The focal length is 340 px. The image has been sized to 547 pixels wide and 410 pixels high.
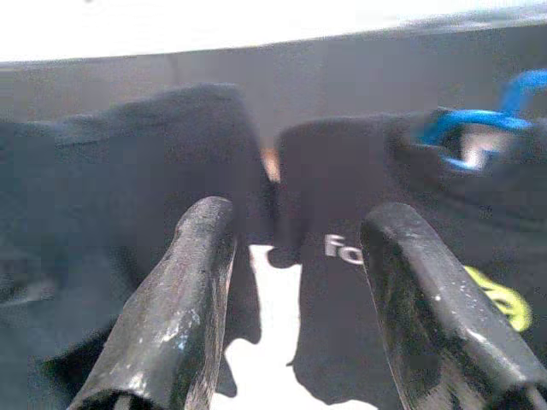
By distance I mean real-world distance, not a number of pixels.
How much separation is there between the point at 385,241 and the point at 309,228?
307 mm

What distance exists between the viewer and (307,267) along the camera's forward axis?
0.408 m

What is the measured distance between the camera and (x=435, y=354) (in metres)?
0.060

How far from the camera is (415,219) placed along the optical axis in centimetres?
8.7

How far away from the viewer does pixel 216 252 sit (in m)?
0.073

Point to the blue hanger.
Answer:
[469,127]

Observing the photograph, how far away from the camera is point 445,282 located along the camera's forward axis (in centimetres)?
6.3

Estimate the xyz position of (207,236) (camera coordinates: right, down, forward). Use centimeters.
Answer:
(-1.5, 0.6, 7.6)

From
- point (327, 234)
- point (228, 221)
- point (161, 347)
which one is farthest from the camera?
point (327, 234)

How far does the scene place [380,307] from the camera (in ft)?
0.279

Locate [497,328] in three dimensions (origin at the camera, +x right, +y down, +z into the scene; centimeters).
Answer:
(3.7, 2.0, 5.6)

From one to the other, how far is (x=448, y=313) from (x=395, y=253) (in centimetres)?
2.0

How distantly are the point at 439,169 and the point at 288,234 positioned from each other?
0.620 ft

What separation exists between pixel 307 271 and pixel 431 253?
13.28 inches

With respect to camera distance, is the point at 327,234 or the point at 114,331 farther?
the point at 327,234

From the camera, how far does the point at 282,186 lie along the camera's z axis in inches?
15.20

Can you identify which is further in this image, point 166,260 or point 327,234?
point 327,234

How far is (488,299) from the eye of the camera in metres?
0.062
